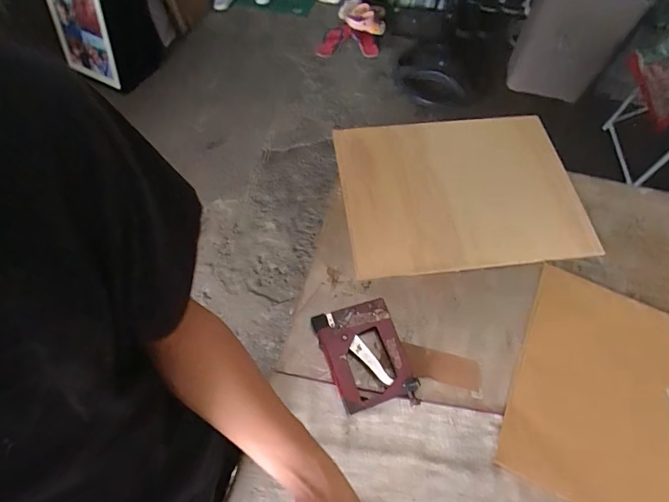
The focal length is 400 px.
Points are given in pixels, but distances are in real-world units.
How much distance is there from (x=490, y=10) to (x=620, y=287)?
5.848ft

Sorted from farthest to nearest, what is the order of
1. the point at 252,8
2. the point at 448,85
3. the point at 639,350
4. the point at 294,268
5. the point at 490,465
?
the point at 252,8, the point at 448,85, the point at 294,268, the point at 639,350, the point at 490,465

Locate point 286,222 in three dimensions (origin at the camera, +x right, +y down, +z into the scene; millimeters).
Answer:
(-194, -115, 1612)

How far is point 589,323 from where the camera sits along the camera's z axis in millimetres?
659

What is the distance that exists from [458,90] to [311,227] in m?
1.093

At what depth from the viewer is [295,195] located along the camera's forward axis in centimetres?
168.6

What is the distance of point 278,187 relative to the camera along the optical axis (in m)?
1.772

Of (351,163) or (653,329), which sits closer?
(653,329)

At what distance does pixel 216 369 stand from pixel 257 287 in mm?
1107

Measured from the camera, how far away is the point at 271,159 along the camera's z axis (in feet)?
5.999

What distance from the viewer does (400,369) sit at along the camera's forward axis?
625 mm

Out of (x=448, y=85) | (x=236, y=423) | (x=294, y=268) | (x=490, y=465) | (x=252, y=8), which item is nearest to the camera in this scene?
(x=236, y=423)

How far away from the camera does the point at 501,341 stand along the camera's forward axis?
66.7 centimetres

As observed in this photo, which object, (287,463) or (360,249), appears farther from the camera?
(360,249)

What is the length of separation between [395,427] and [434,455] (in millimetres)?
67

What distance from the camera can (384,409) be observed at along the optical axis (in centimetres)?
61.7

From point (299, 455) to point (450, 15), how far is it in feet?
7.059

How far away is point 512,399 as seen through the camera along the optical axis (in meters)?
0.637

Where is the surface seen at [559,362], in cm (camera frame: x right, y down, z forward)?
(36.0, 17.8, 64.5)

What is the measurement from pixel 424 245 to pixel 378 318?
0.823 ft

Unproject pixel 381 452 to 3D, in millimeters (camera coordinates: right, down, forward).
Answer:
(70, 297, 595)

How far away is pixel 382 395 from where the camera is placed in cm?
61.7

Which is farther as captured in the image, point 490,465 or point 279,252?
point 279,252
